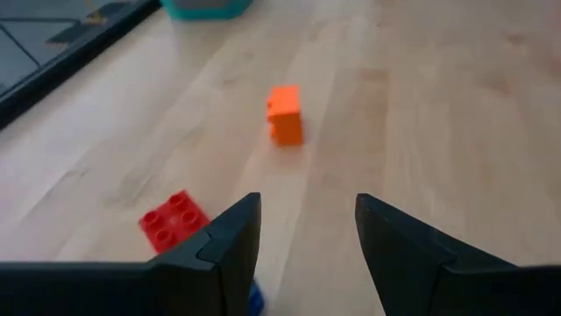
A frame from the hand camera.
Roughly how far is pixel (74, 123) from pixel (68, 111) in the actual scene in centimeters?
2.7cm
camera-to-pixel (432, 15) minus camera-to-pixel (143, 143) in centimeters?
9.5cm
Compute the depth of pixel (487, 17) in camera coordinates. (Unit: centimeters)
30.9cm
Is pixel (428, 146) farther from the camera than pixel (410, 68)? Yes or no?
no
the depth at pixel (74, 123) in centimeters?
26.4cm
How much distance separates the camera from pixel (68, 111) in centimeters?
28.0cm
how far apart pixel (428, 146) and pixel (432, 15)
(Unit: centimeters)
22.0cm
